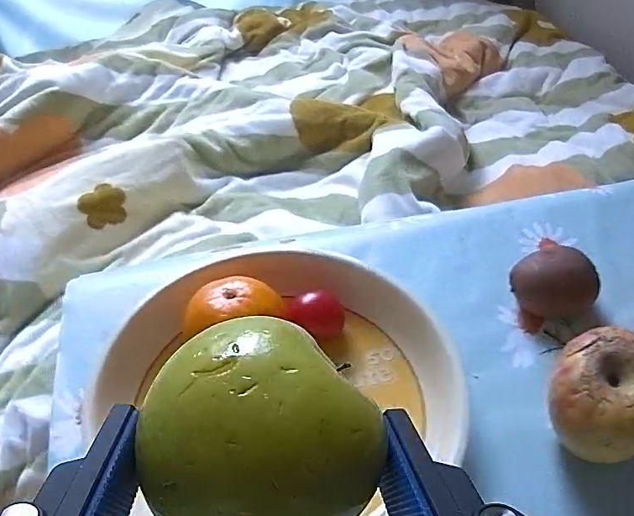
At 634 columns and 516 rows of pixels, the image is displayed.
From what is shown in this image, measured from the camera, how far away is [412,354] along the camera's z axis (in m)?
0.292

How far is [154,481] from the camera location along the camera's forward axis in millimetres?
91

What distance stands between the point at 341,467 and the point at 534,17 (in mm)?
1370

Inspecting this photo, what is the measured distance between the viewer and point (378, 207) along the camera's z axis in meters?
0.571

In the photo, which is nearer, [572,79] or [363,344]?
[363,344]

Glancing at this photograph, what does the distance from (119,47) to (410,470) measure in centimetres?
115.5

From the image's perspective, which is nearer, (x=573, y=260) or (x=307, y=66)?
(x=573, y=260)

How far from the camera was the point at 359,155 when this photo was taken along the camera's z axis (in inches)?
28.91

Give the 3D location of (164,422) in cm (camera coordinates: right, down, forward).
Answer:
(-2.9, 3.1, 9.2)

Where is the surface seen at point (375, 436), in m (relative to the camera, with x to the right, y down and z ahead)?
(0.012, 0.035, 0.099)

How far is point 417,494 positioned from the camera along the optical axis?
86mm

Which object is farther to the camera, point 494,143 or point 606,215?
point 494,143

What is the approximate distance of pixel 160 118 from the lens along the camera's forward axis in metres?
0.809

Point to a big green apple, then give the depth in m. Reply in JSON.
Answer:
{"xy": [257, 440], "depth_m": 0.088}

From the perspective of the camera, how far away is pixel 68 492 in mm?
75

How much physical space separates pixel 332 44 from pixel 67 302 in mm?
840

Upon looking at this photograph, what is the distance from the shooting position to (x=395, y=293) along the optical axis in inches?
11.77

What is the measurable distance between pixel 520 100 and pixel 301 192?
19.46 inches
